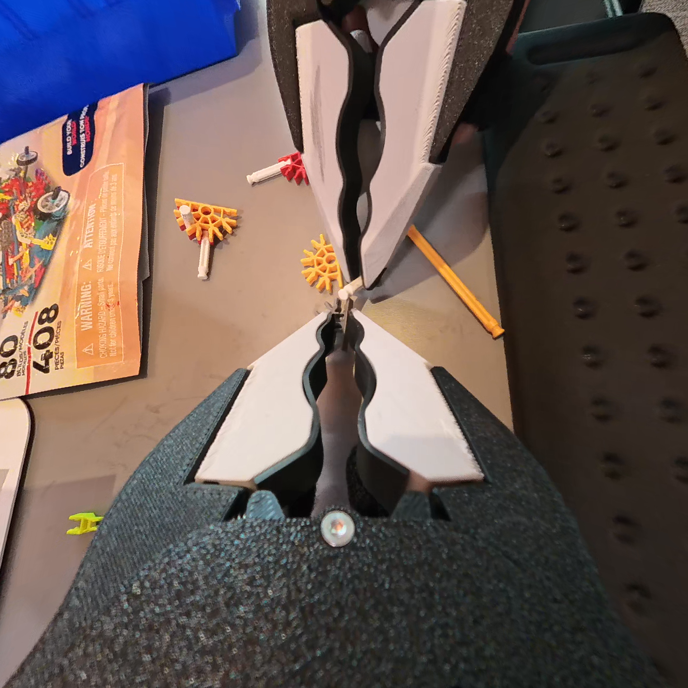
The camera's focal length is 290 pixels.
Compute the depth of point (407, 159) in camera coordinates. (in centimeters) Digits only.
11.0
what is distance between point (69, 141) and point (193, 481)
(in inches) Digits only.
12.6
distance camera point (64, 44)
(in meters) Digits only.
0.216
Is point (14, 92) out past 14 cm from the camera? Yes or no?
Yes.
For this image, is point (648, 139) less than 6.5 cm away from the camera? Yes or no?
No.
